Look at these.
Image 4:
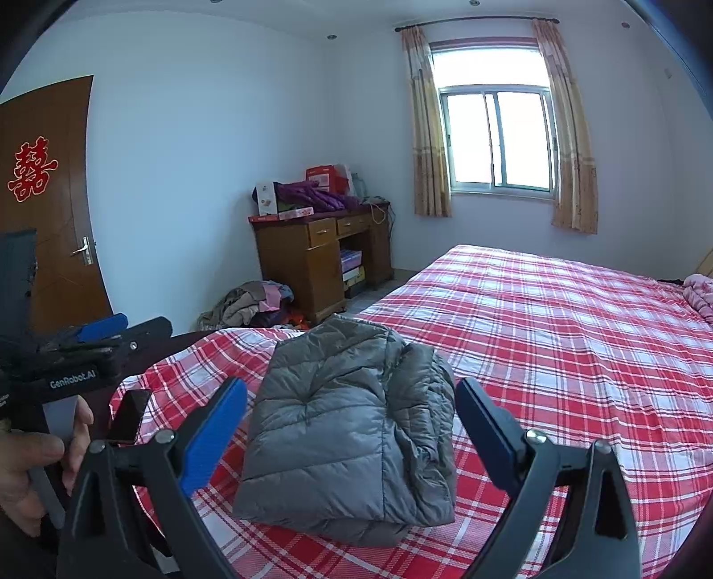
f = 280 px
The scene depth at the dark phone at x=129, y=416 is 0.4 meters.
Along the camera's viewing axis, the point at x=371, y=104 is 2.1 meters out.
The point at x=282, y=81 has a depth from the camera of 1.7 meters.
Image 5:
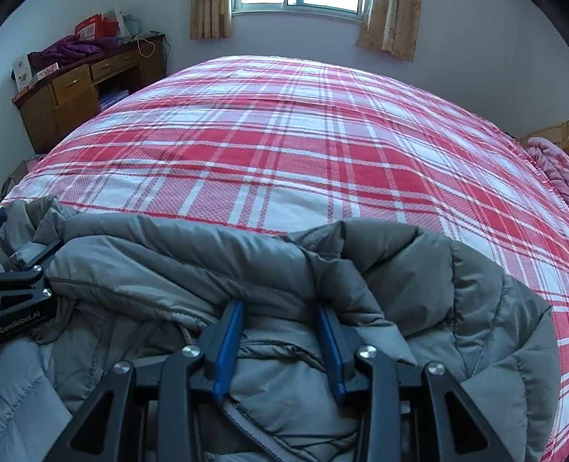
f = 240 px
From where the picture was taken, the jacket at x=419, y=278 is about 0.1 meters away.
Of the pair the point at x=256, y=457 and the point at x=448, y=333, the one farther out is the point at x=448, y=333.
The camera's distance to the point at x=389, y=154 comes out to 0.2 meters.
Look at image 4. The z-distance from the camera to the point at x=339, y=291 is 2.0 meters.
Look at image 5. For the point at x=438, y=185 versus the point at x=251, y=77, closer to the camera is the point at x=438, y=185.
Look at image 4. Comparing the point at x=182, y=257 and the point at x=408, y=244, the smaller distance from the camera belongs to the point at x=182, y=257.
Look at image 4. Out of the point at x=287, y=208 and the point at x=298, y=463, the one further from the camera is the point at x=287, y=208.
